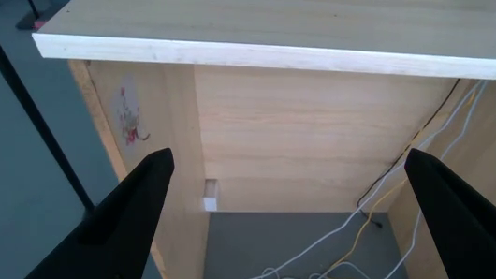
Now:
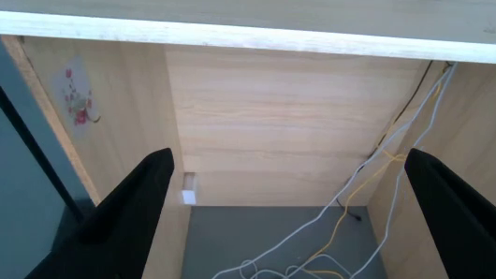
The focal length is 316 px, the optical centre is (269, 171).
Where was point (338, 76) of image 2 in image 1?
[367, 82]
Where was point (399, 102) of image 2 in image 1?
[428, 108]
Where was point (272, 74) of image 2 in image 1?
[301, 81]
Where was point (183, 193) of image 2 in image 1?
[205, 200]
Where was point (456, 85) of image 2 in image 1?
[491, 92]
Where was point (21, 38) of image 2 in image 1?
[88, 62]
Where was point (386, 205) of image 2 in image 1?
[410, 212]
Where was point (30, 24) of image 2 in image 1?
[108, 50]
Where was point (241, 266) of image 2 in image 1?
[264, 274]
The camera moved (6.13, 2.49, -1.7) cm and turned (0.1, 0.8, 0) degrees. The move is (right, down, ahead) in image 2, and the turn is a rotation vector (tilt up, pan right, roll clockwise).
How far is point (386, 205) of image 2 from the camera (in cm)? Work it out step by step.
Same point in image 1: (410, 212)
Lens distortion: small
Without the rotation = (410, 212) rotated by (-0.1, -0.8, 0) degrees = (405, 212)
Disparity in x = 405 − 386 = 19 px
Pixels from centre = 405 − 269 = 136 px
Depth = (focal length × move right − pixels from centre × move ahead) ÷ disparity = (316 × 6.13 − 136 × (-1.7)) ÷ 19 = (1937.08 − (-231.2)) ÷ 19 = 2168.28 ÷ 19 = 114.1 cm
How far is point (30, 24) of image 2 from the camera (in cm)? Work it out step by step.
Same point in image 1: (108, 50)
Lens distortion: small
Without the rotation = (108, 50) rotated by (-0.1, -0.8, 0) degrees = (103, 50)
Disparity in x = 103 − 30 = 73 px
Pixels from centre = 103 − 269 = -166 px
Depth = (focal length × move right − pixels from centre × move ahead) ÷ disparity = (316 × 6.13 − (-166) × (-1.7)) ÷ 73 = (1937.08 − 282.2) ÷ 73 = 1654.88 ÷ 73 = 22.7 cm
